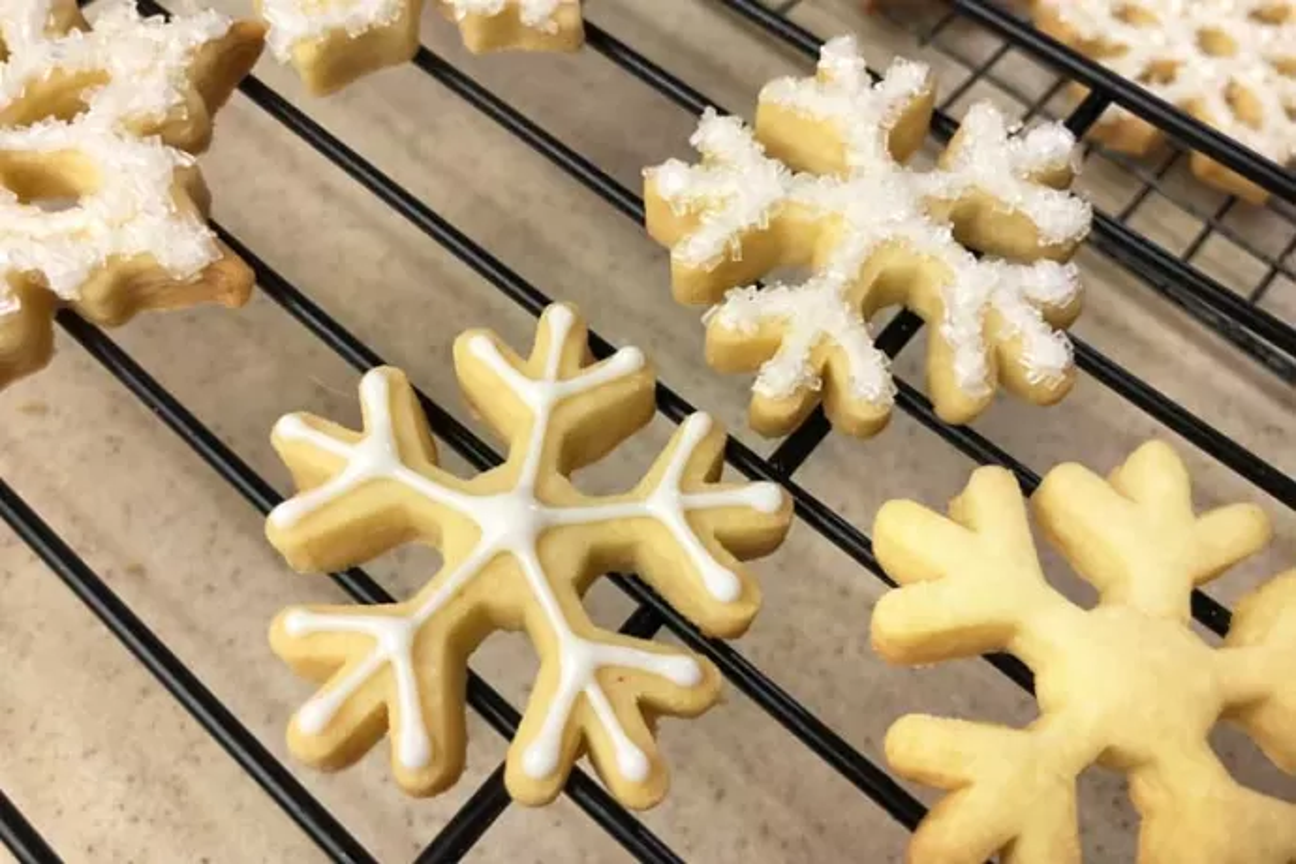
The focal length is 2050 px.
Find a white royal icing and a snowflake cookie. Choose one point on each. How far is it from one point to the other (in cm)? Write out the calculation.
White royal icing: pixel (519, 543), depth ~ 26.9 cm
Snowflake cookie: pixel (515, 566), depth ~ 26.9 cm
Gap across the image ~ 0.3 cm
Depth gap = 26.9 - 26.9 = 0.0 cm
Distance = sqrt(gap across the image**2 + depth gap**2) = sqrt(0.3**2 + 0.0**2) = 0.3 cm
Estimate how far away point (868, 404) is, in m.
0.285
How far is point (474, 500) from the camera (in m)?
0.273
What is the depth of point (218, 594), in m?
0.311
